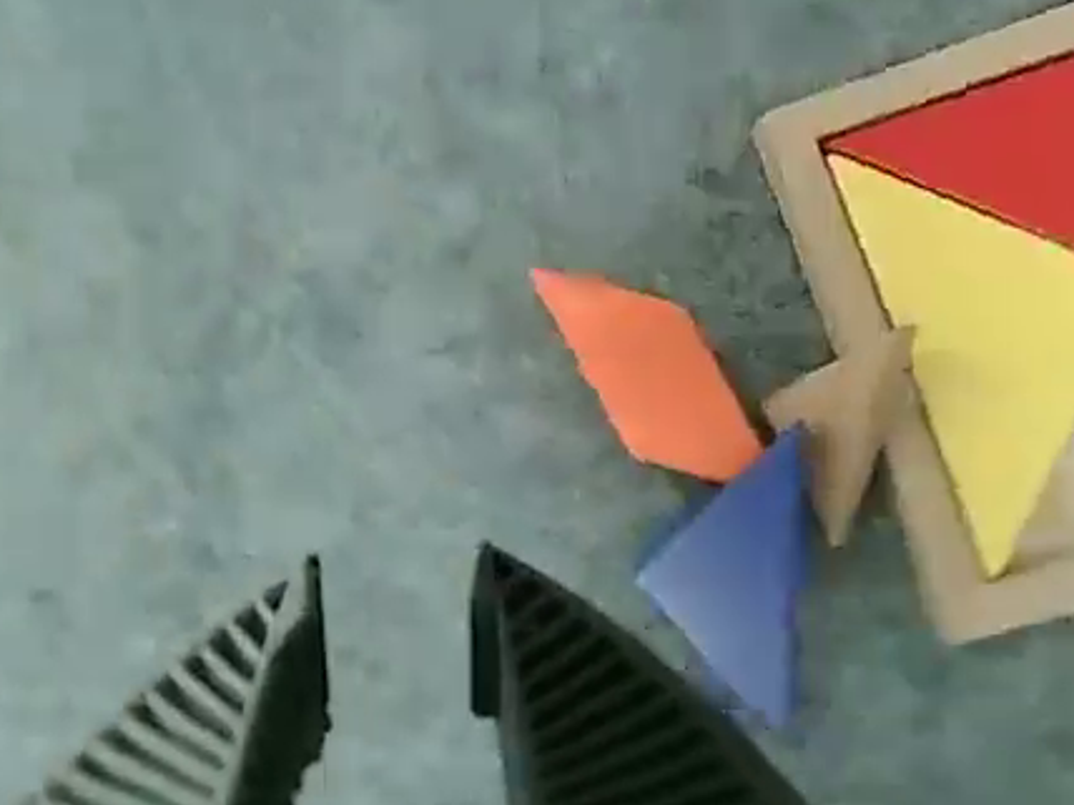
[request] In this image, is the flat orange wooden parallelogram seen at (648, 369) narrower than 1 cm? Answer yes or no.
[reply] No
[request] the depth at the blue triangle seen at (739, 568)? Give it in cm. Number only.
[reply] 23.1
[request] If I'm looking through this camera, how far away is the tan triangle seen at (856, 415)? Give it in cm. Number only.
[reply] 22.8
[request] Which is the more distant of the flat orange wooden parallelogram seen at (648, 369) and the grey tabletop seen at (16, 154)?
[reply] grey tabletop
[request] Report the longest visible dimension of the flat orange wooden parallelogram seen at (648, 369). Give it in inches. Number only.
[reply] 2.0
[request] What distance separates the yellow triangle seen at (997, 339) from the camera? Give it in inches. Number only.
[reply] 9.2
